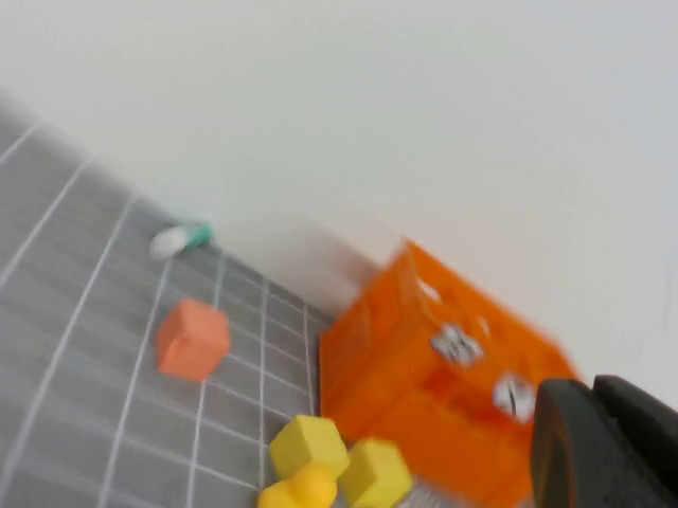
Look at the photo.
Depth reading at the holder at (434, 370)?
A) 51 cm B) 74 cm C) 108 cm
A
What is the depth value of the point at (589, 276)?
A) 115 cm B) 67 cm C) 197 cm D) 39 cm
B
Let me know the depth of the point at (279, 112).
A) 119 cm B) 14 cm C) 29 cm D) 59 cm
D
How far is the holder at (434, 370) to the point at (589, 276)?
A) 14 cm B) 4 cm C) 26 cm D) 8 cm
C
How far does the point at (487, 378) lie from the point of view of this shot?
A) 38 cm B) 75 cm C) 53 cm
C
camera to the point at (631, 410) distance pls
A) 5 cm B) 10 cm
B
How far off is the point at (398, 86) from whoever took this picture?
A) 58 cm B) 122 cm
A
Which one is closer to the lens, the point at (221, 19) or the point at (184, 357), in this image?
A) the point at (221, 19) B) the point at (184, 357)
B
